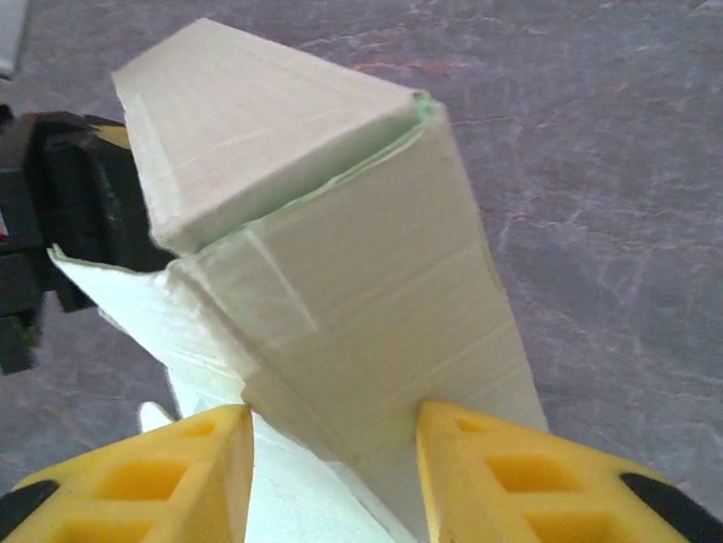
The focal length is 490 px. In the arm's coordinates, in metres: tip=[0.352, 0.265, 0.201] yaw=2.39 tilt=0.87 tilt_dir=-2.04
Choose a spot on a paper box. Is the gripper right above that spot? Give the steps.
Paper box: pixel (331, 295)
Where the gripper would land: (333, 423)
Error right in the image ≈ 0.010 m
Error up in the image ≈ 0.017 m
Image right, in the arm's axes = (cos(yaw), sin(yaw)) = (cos(2.39), sin(2.39)) = (-0.731, 0.683)
Image up, in the arm's axes = (-sin(yaw), cos(yaw)) = (-0.683, -0.731)
Move = error right * image right + error up * image up = 0.010 * (-0.731, 0.683) + 0.017 * (-0.683, -0.731) = (-0.019, -0.006) m
New position = tip + move = (0.352, 0.265) + (-0.019, -0.006) = (0.333, 0.259) m
Length of the move = sqrt((-0.019)^2 + (-0.006)^2) = 0.01992 m
Lined up (within 0.02 m)? 0.01992 < 0.02, so yes
